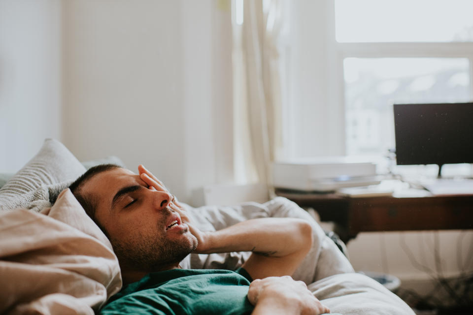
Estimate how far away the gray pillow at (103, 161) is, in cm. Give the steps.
Edge pixels: (82, 163), (123, 161)
Physical size ~ 14.1 cm
Size in pixels = sqrt((123 - 82)**2 + (163 - 161)**2) = 41 px
Focal length ~ 410 px
Distance = focal length * physical size / size in pixels = 410 * 14.1 / 41 = 141.0 cm
